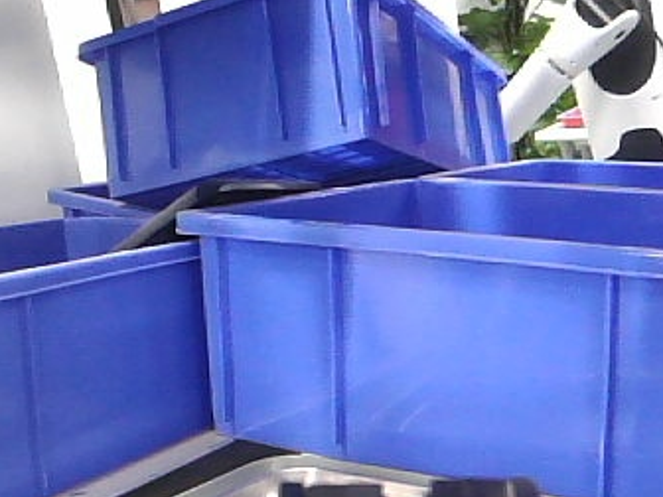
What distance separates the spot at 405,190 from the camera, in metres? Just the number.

1.00

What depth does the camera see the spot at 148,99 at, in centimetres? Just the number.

105

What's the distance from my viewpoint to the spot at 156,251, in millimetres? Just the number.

774

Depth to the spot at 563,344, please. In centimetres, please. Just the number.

58

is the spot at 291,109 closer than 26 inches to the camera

Nope.

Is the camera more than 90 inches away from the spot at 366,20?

Nope.

